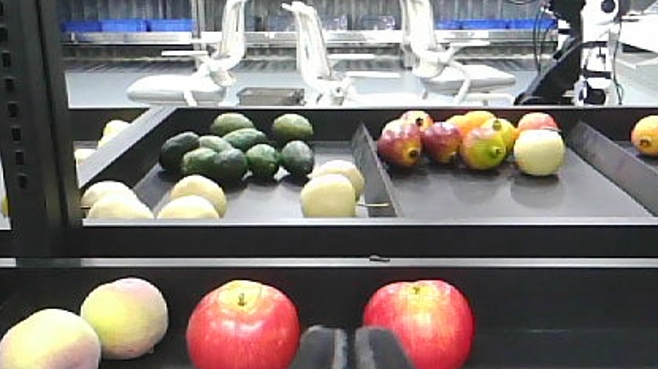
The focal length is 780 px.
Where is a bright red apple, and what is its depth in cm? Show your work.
Position in the image: (400, 144)
Endpoints: (378, 144), (420, 144)
Size in pixels = 420 - 378 = 42 px
Real size ≈ 7.4 cm
Distance from the camera = focal length · real size / size in pixels = 780 · 7.4 / 42 = 137.4 cm
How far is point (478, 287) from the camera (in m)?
0.793
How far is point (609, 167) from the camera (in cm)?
133.6
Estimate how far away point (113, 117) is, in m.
1.600
